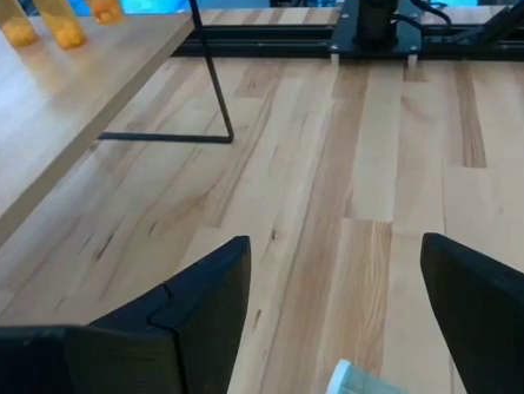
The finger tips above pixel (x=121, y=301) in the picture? yes
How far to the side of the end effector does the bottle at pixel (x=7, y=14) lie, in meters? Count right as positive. -0.255
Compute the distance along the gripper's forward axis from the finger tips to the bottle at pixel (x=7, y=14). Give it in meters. 0.246
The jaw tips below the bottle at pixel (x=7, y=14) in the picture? yes
